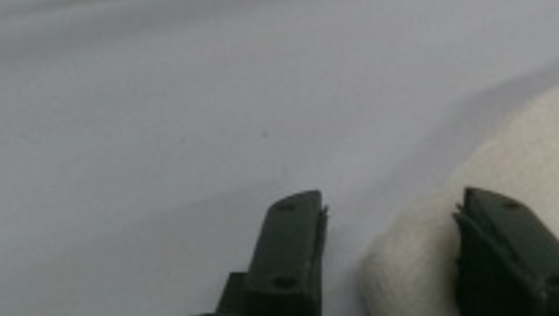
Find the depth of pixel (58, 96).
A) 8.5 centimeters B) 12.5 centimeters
B)
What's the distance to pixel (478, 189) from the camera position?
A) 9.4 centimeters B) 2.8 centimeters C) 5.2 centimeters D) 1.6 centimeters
A)
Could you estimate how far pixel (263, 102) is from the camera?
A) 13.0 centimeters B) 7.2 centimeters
A)
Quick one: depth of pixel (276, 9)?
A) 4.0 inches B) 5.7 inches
B)
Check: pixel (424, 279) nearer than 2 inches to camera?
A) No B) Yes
A)
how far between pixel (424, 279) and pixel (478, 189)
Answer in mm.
19 millimeters
